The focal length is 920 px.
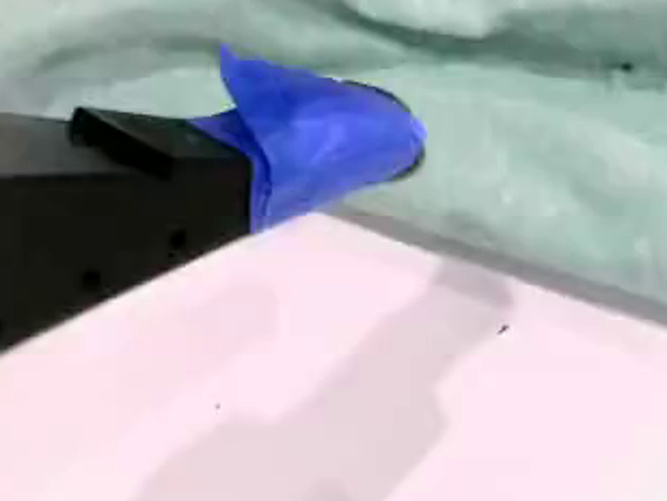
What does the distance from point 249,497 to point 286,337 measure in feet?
0.103

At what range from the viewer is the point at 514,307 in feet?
0.592

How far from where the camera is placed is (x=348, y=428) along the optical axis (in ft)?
0.589

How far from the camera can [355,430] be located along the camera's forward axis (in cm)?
17.9

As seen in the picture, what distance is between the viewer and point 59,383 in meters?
0.202

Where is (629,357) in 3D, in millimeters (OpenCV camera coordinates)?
(54, 22, 169)

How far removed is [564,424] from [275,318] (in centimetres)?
6.2

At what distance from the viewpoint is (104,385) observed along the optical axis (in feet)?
0.650

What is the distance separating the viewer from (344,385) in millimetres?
184

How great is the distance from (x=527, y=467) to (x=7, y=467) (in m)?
0.096

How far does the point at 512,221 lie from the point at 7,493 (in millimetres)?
105

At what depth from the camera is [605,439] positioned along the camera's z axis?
0.539 feet

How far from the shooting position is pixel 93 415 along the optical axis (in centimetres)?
19.6

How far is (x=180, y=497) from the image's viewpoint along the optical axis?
18.3 cm

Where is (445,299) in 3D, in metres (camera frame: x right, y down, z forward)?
(0.022, 0.011, 0.186)

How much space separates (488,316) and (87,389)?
7.8 centimetres

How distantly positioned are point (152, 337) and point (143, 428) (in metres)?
0.019

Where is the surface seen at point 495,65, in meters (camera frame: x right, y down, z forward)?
(0.033, -0.042, 0.185)
